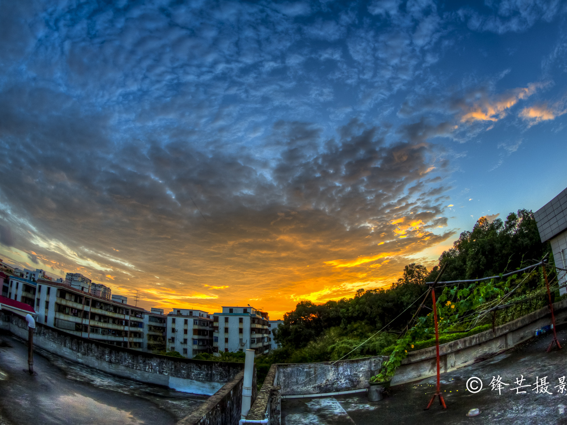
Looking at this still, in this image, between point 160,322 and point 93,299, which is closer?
point 93,299

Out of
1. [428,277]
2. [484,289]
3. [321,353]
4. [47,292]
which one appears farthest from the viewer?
[47,292]

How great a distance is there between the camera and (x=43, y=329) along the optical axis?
455 inches

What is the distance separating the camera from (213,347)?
49559mm

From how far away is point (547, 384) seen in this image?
19.7ft

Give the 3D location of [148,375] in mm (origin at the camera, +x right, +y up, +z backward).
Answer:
(-4288, -5211, -10362)

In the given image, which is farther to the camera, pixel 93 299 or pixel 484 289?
pixel 93 299

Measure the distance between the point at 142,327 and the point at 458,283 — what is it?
51249mm

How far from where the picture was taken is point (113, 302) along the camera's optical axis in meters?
43.3

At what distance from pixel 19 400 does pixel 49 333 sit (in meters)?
6.27

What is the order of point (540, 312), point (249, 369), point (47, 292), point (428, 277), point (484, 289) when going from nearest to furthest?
1. point (249, 369)
2. point (484, 289)
3. point (540, 312)
4. point (428, 277)
5. point (47, 292)

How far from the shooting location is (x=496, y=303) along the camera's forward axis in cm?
946

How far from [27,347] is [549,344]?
15.5 meters

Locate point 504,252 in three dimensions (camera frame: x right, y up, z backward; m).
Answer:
(12.14, -2.20, -17.95)

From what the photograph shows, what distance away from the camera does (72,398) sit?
7241mm

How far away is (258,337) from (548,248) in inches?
1857

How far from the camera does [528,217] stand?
19.8 m

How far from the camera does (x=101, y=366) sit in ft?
35.2

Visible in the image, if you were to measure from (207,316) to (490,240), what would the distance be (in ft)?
171

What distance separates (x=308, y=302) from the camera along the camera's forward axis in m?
30.3

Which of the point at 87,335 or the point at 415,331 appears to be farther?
the point at 87,335

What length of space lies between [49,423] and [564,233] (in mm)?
14260

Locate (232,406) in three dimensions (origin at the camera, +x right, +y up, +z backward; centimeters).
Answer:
(-93, -354, -593)
